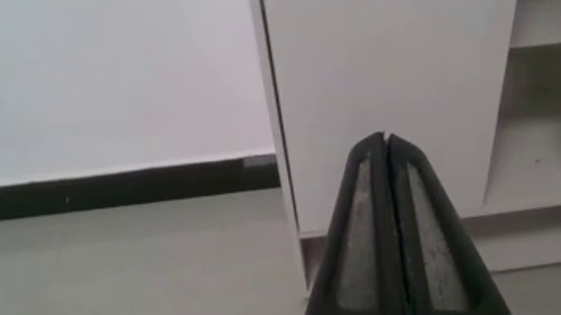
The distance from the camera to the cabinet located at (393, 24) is 399 mm.
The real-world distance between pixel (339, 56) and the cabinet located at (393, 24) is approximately 49 mm.
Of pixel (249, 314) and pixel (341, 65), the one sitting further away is pixel (249, 314).
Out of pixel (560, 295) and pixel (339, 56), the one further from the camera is pixel (560, 295).
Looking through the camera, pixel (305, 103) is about 437 mm away.
